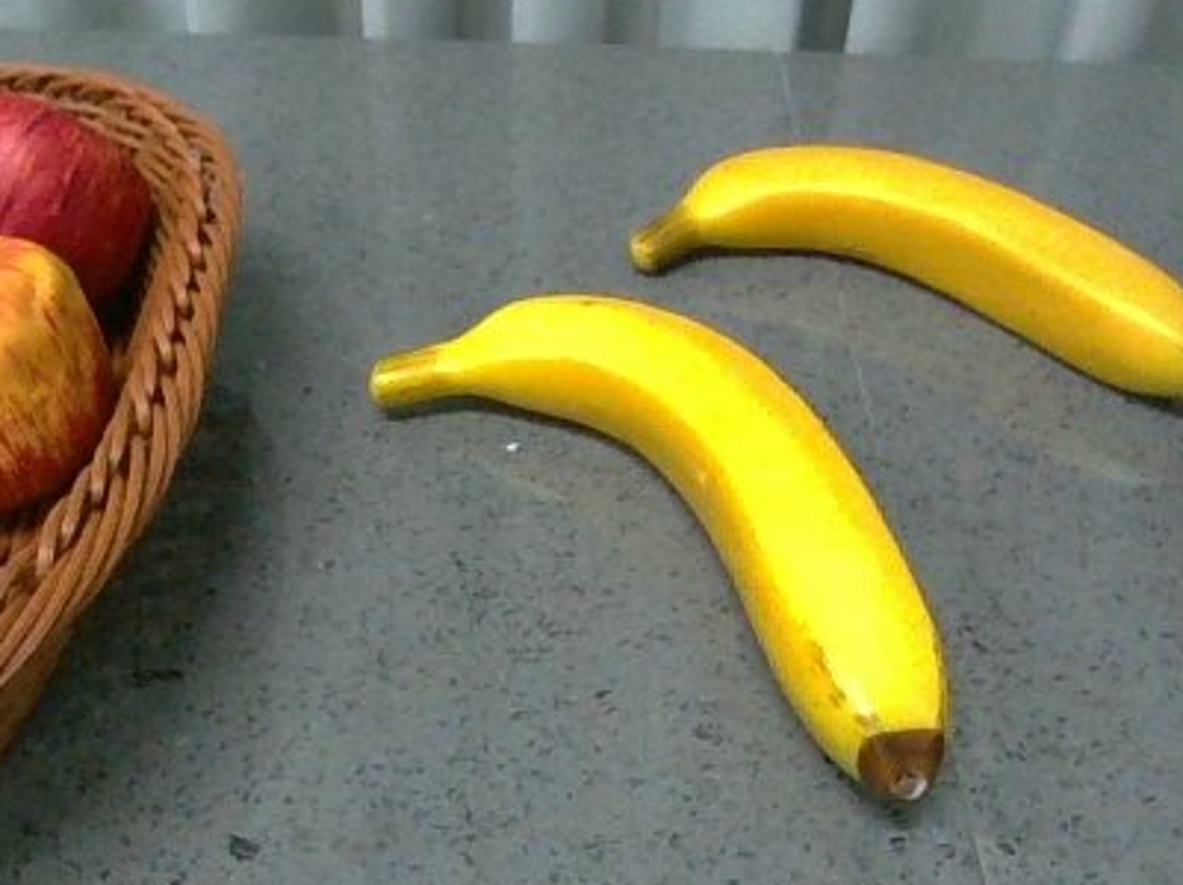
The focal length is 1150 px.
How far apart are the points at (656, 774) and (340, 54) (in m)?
0.46
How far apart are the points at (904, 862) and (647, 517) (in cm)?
11.0
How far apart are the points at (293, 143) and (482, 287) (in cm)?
15.1
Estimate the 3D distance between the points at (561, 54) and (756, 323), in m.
0.26
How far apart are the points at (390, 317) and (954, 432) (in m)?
0.19
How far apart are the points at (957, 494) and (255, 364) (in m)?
0.22
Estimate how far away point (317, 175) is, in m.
0.50
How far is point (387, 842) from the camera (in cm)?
24.5
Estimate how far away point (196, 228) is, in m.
0.33
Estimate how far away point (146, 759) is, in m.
0.26
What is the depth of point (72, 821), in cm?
24.9
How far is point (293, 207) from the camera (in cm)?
47.9
